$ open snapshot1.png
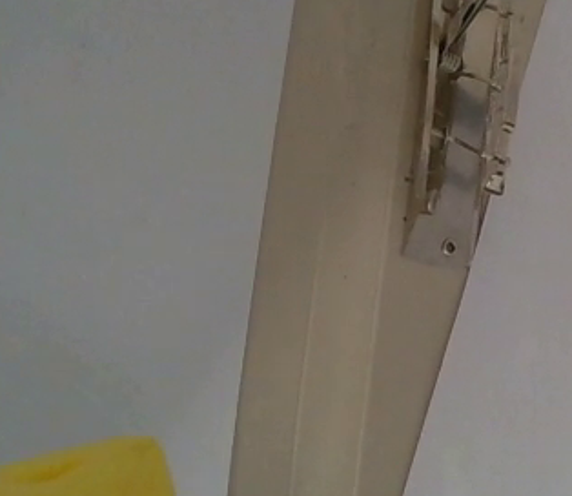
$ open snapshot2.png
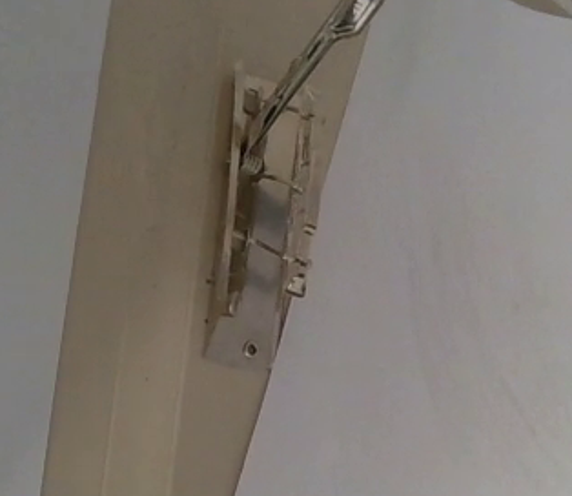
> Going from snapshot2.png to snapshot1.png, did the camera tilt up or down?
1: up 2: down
2
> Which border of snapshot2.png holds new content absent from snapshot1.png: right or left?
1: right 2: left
1
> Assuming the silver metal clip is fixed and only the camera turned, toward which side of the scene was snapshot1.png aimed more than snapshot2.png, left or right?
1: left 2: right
1
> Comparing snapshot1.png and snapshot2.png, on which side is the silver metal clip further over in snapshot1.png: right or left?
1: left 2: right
2
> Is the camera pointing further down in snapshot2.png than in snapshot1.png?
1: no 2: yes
1
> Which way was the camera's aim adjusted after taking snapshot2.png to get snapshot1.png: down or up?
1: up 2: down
2
